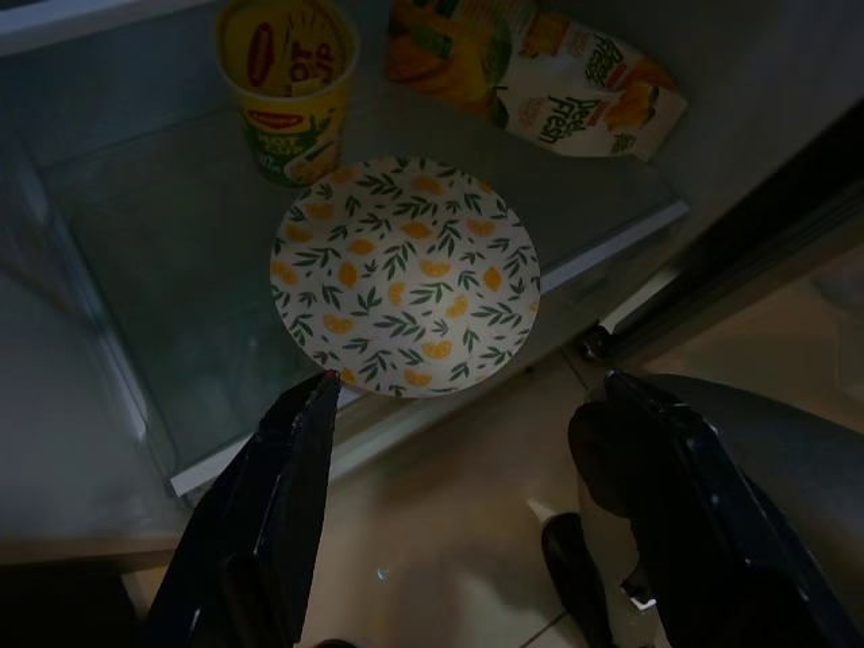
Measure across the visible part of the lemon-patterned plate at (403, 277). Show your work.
Actual size ≈ 14.0 cm
Opposite edges: (272, 277), (539, 277)
Size in the image = 539 − 272 = 267 px
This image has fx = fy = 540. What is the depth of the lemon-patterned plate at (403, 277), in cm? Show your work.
Distance = focal length × actual size / size in the image = 540 × 14.0 / 267 = 28.3 cm
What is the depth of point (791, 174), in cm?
27.4
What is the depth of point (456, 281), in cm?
28.8
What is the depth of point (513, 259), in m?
0.297
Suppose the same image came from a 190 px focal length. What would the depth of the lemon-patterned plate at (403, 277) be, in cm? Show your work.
Distance = focal length × actual size / size in the image = 190 × 14.0 / 267 = 10.0 cm
